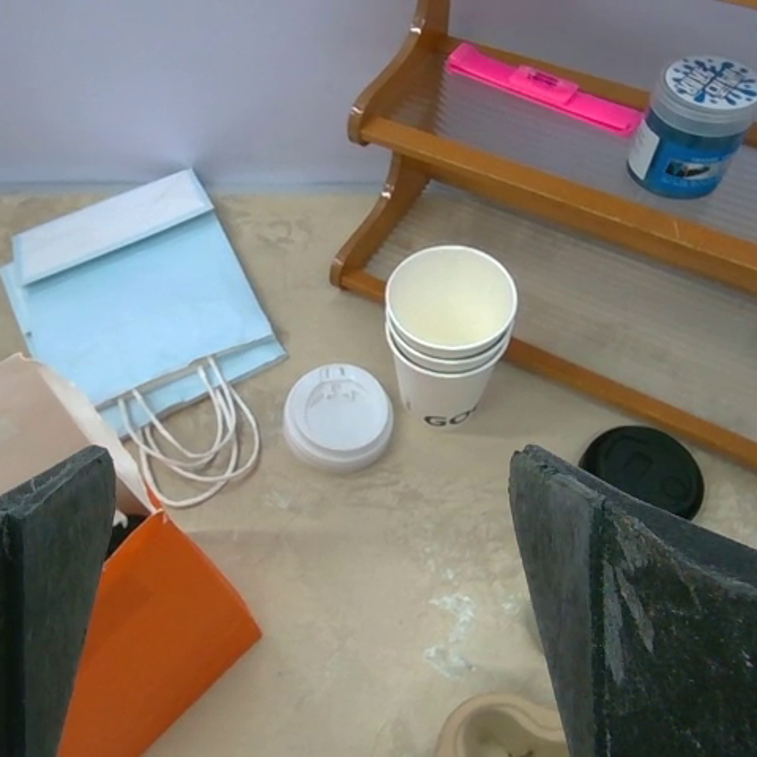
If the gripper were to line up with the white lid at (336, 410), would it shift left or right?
right
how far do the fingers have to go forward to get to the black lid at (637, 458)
198 mm
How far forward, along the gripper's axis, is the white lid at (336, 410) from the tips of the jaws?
251 mm
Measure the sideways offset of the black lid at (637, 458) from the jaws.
242 mm right
